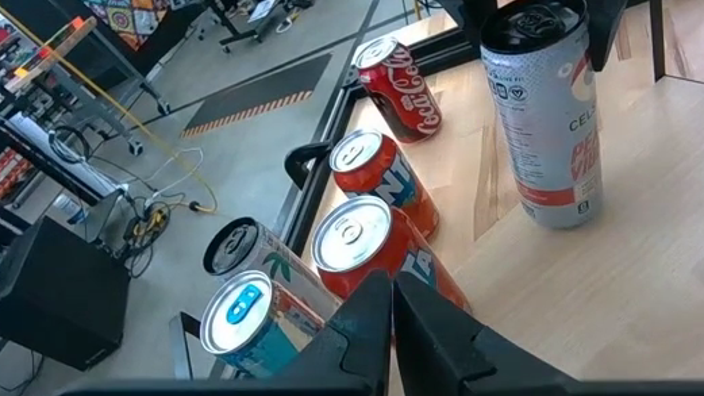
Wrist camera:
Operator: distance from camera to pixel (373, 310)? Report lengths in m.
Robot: approx. 0.080 m
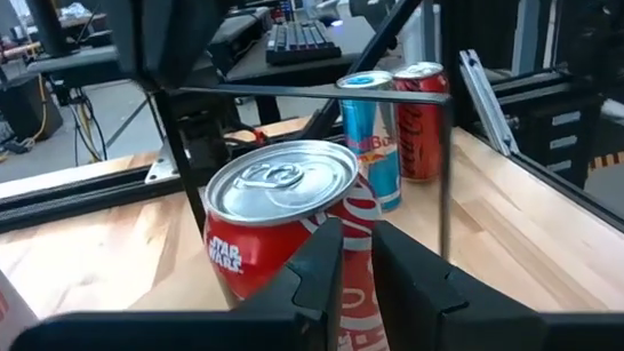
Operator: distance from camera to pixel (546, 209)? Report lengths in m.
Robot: approx. 0.343 m
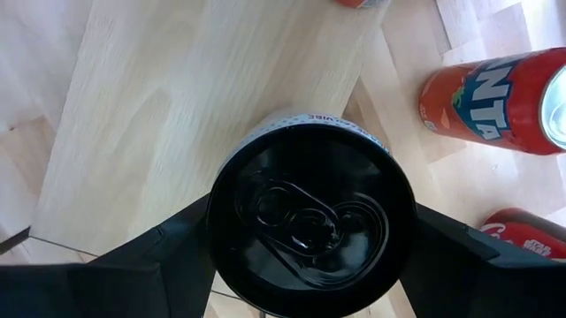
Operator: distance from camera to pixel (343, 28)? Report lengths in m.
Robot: approx. 0.214 m
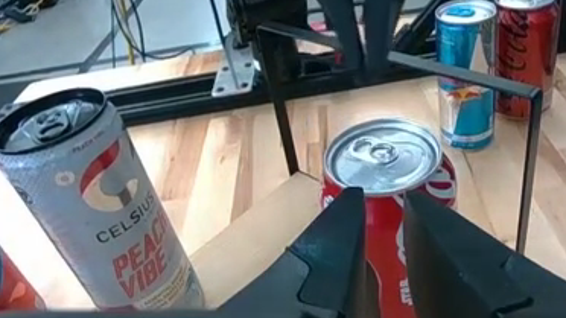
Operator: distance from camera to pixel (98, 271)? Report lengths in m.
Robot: approx. 0.272 m
